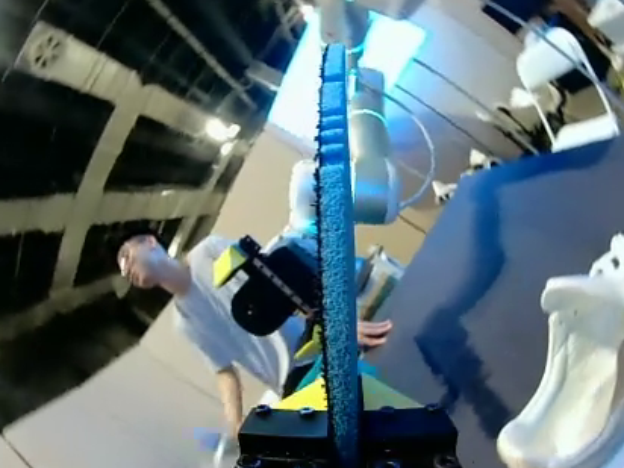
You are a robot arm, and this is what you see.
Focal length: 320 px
Question: Along the viewing direction, how far away is the insole at 333,247, in m?
Answer: 0.07 m

Question: How far is the insole at 333,247 from the spot at 167,140, in m?
Answer: 5.04 m

Question: Pick the farther one: the shoe at 617,338 or the spot at 447,194.
Answer: the spot at 447,194

Question: Need the closer of the spot at 209,37 and the spot at 167,140 to the camera.
Answer: the spot at 209,37

Question: quick q: the spot at 461,71 farther from cam than the spot at 84,291?
Answer: no

